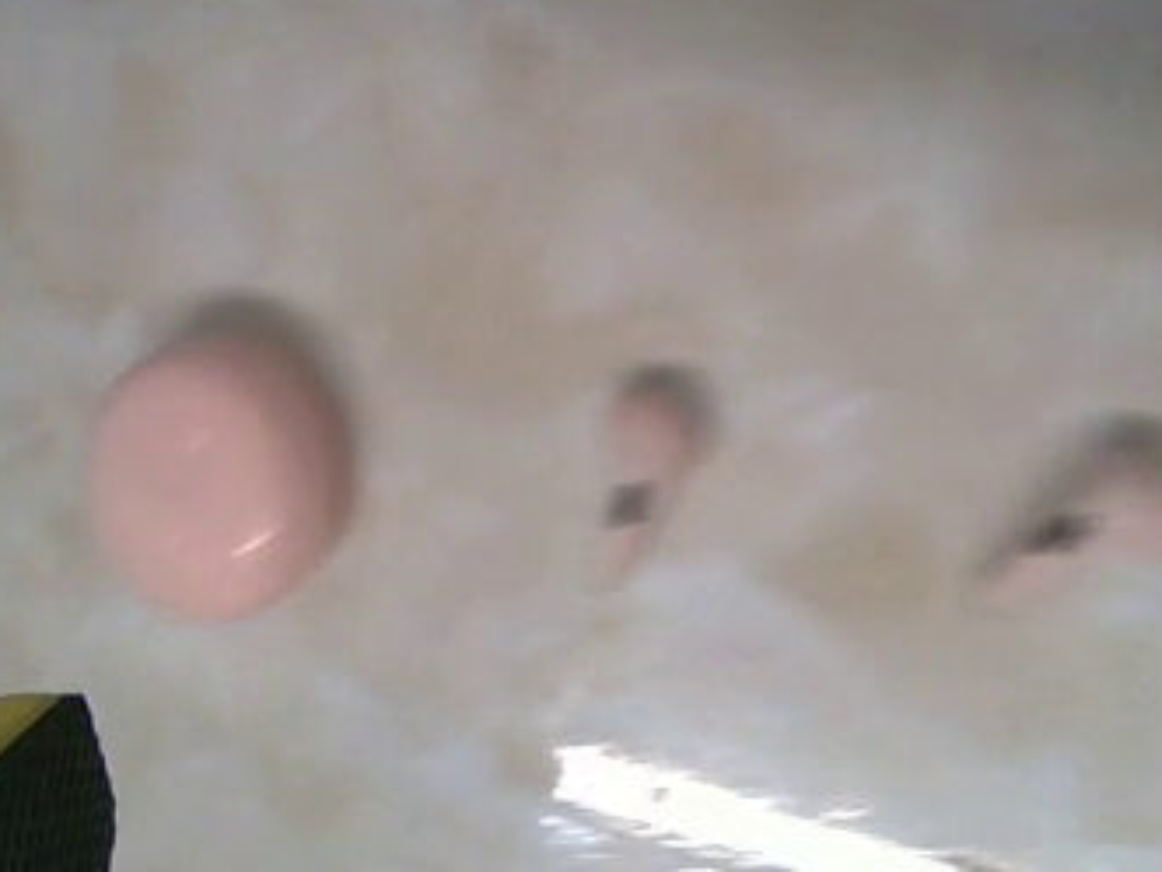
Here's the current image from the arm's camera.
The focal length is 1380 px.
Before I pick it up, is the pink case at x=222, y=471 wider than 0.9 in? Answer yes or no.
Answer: yes
